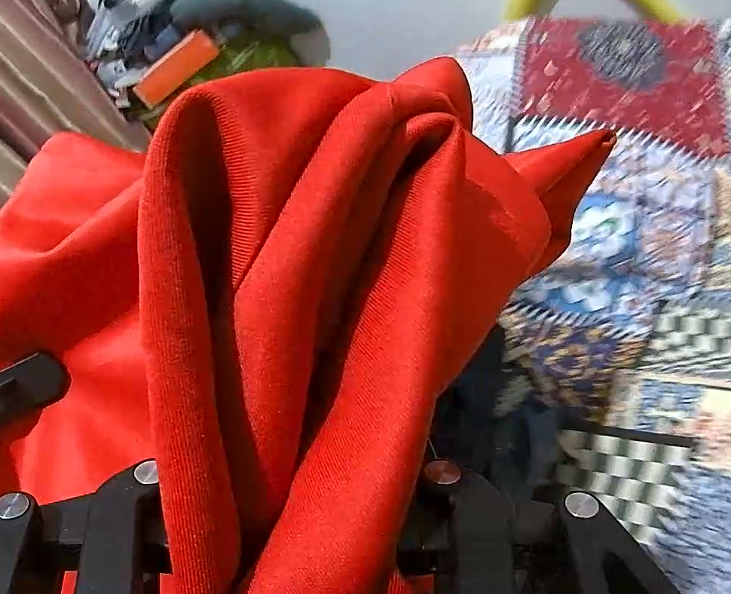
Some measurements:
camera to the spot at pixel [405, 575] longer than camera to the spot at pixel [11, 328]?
no
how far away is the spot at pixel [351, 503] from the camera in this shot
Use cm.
7.1 centimetres
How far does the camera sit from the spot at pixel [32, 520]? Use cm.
5.7 centimetres
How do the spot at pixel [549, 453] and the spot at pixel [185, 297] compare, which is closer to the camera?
the spot at pixel [185, 297]
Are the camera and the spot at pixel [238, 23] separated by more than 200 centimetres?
no
